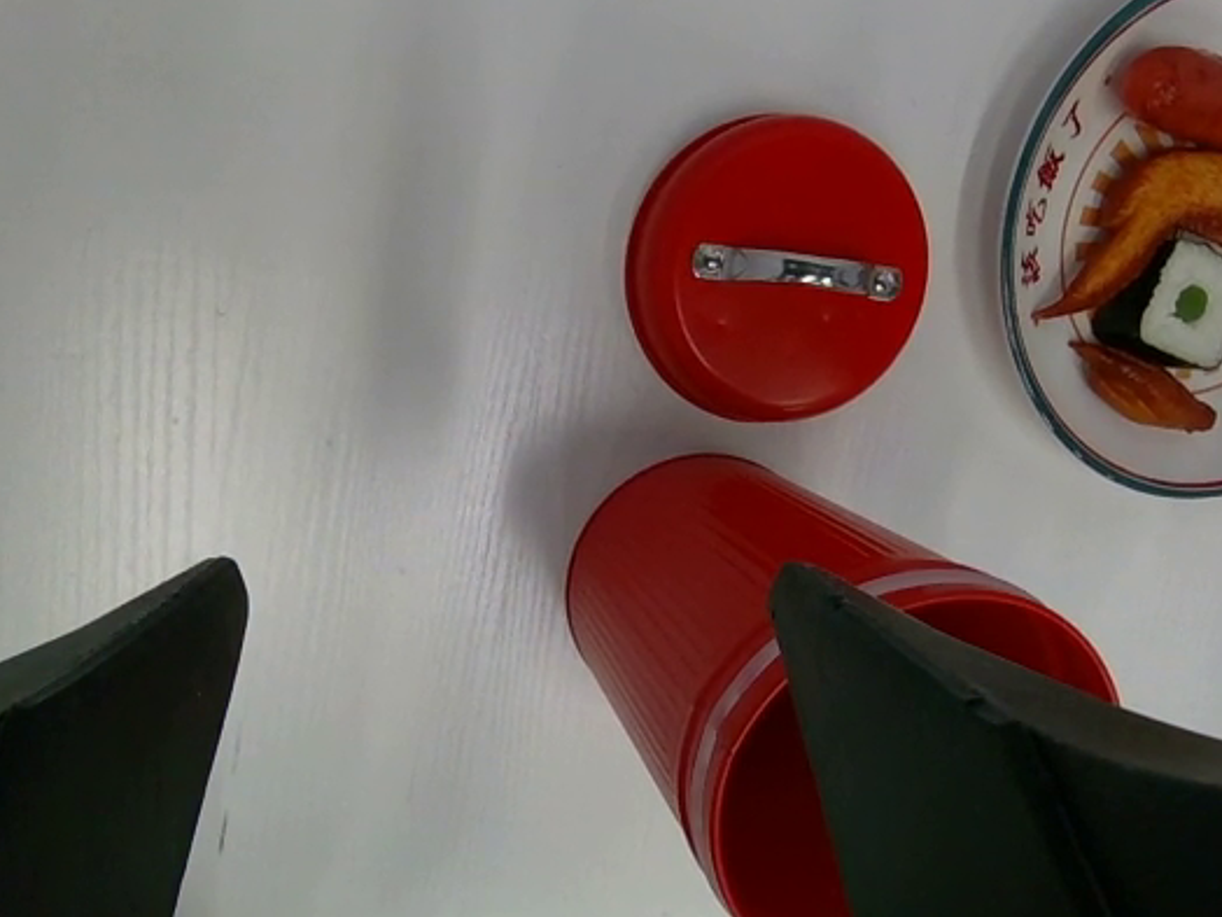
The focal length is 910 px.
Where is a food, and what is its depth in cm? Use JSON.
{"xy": [1141, 390], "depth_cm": 34.5}
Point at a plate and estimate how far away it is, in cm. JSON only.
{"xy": [1209, 5], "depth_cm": 32.4}
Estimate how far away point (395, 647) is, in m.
0.340
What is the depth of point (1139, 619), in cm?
39.5
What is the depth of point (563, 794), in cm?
36.5
